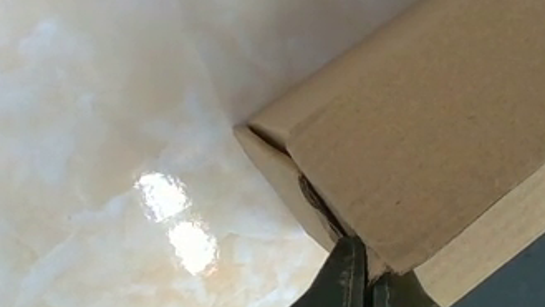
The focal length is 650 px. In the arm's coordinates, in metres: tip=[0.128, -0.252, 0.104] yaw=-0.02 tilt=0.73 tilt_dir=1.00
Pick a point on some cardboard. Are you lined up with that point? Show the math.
Cardboard: at (492, 107)
Going straight down, the gripper lands at: (272, 169)
Offset right in the picture ≈ 0.026 m
Offset up in the picture ≈ 0.034 m
Picture right, in the arm's axes = (cos(yaw), sin(yaw)) = (cos(-0.02), sin(-0.02)) = (1.000, -0.020)
Picture up, in the arm's axes = (-sin(yaw), cos(yaw)) = (0.020, 1.000)
Move = offset right · picture right + offset up · picture up = 0.026 · (1.000, -0.020) + 0.034 · (0.020, 1.000) = (0.027, 0.033) m
Target = tip + move = (0.128, -0.252) + (0.027, 0.033) = (0.155, -0.219) m
Length of the move = √(0.027² + 0.033²) = 0.043 m
Lined up (within 0.02 m)? 0.043 ≥ 0.02, so no
